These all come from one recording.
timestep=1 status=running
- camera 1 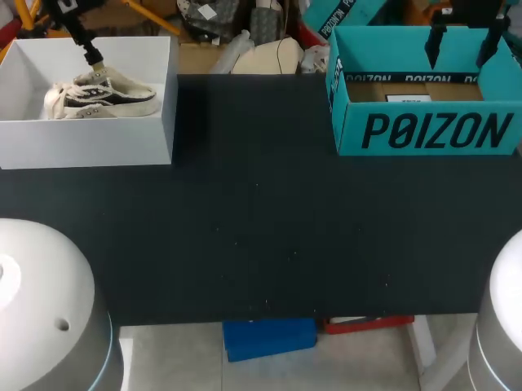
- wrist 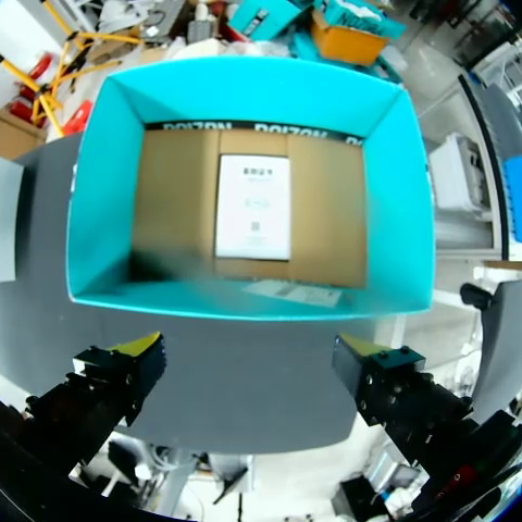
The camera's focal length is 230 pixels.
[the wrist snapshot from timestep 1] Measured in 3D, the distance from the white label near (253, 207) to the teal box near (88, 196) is 23.6 cm.
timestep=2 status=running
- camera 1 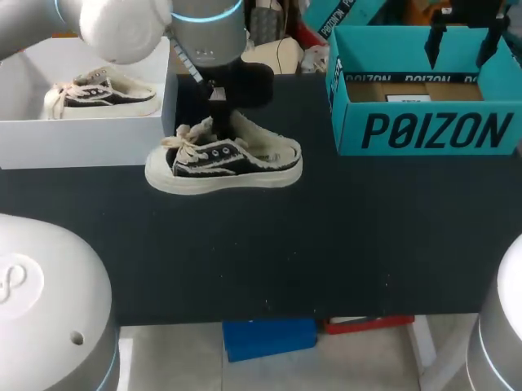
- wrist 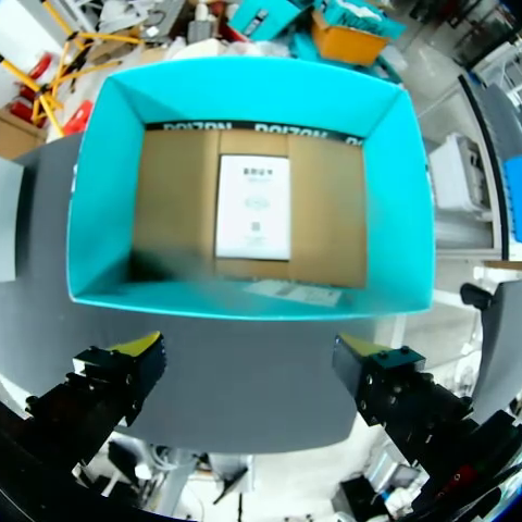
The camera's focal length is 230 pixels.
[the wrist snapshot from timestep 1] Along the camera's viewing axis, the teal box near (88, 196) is 21.6 cm out.
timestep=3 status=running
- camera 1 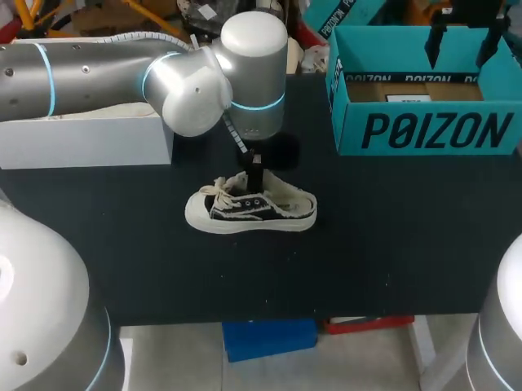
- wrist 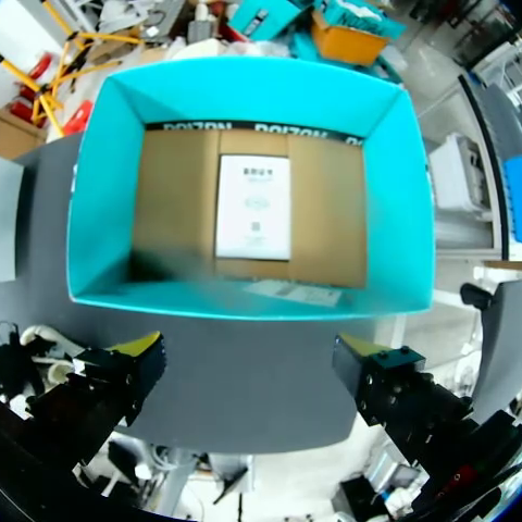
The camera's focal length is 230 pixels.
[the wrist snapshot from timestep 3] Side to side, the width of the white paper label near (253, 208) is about 11.2 cm.
